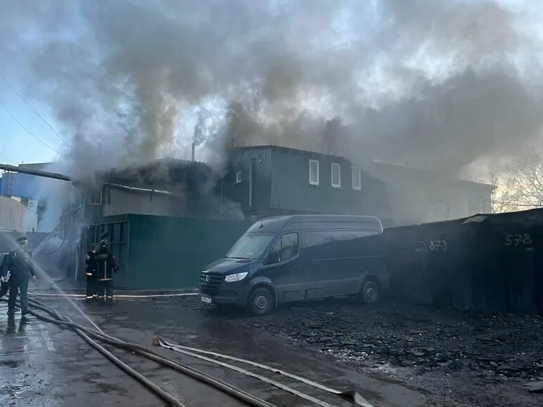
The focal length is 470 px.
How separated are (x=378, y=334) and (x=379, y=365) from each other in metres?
2.01

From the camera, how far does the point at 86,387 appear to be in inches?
206

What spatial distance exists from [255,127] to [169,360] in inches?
642

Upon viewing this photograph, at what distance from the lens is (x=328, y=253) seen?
1194 cm

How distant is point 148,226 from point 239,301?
24.0ft

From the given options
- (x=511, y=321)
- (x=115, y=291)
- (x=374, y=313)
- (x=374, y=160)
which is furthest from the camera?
(x=374, y=160)

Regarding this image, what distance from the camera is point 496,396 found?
16.9 ft

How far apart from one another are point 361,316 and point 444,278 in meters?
2.23

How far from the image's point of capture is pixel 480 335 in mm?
8108

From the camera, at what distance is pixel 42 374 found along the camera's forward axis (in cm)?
571

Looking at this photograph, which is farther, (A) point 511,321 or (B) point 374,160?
(B) point 374,160

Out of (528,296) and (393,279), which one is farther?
(393,279)

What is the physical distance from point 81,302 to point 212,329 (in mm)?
5902

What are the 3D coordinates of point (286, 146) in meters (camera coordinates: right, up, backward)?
(0.71, 2.72, -22.76)

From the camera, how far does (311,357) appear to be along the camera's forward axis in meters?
7.11

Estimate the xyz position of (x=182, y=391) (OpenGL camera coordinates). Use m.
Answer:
(-0.97, -2.04, -5.11)

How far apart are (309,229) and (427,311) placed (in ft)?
10.9

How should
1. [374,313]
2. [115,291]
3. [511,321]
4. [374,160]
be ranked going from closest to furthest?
[511,321]
[374,313]
[115,291]
[374,160]

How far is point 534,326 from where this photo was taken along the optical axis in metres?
8.23

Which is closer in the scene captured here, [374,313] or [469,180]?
[374,313]

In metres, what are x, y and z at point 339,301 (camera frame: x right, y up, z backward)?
(1.85, -2.66, -12.91)

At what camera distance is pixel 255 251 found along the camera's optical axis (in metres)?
11.3

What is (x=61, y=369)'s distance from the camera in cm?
597
